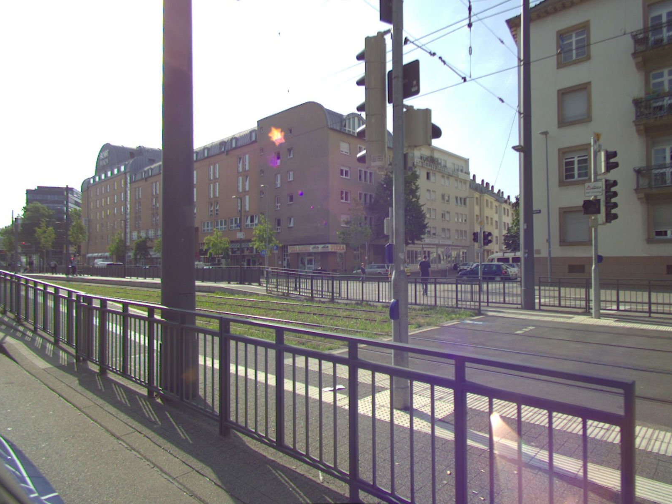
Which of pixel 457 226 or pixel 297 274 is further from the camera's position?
pixel 457 226

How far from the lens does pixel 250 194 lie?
57.2 meters

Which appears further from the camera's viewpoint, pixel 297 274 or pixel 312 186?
pixel 312 186

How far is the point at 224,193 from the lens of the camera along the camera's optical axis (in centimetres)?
6180

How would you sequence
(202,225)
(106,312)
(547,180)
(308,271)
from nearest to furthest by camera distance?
(106,312), (308,271), (547,180), (202,225)

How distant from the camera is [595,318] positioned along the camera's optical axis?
10.1 metres

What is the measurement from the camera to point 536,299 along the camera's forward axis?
55.3ft

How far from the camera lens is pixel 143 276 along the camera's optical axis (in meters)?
31.6

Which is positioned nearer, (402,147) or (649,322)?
(402,147)

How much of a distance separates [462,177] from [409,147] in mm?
71174

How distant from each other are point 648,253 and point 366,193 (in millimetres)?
33831

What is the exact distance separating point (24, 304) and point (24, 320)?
11.9 inches

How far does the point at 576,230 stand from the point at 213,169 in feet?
176

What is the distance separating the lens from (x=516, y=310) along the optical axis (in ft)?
38.9

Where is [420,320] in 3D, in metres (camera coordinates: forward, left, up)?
(10.38, -2.11, -1.65)

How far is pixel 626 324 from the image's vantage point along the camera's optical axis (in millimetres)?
9044

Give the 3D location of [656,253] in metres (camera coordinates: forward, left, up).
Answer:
(19.47, -15.23, -0.09)

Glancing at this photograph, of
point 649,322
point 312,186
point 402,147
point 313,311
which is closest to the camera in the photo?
point 402,147

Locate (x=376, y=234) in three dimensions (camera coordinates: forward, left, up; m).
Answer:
(48.60, -4.69, 1.95)

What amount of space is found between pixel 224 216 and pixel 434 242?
1256 inches

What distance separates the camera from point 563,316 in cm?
1031

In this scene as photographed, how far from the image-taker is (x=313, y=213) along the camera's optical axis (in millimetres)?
47452

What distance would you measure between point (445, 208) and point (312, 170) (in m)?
28.3
